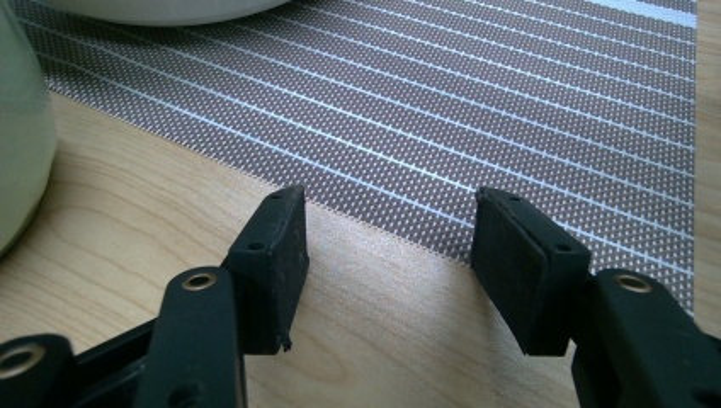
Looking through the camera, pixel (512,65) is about 15.1 cm away.
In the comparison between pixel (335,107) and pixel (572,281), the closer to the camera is pixel (572,281).
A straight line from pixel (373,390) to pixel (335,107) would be 9.5 cm long.
